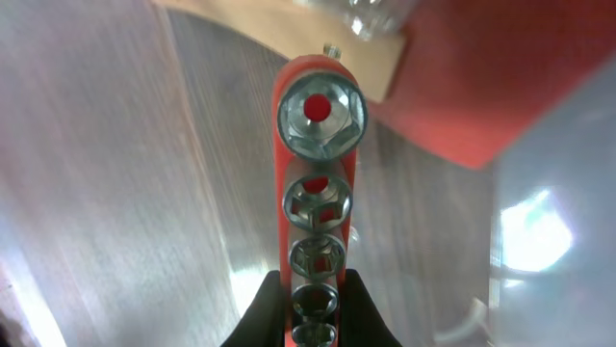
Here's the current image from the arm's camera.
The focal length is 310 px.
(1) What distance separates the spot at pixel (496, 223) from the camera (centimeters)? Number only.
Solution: 16.9
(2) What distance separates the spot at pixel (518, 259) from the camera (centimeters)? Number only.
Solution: 17.3
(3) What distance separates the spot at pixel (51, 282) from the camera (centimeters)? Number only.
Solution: 23.2
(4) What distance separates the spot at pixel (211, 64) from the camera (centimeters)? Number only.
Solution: 16.8
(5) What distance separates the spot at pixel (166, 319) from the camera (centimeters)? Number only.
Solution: 22.5
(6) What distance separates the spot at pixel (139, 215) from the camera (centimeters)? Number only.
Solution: 20.3
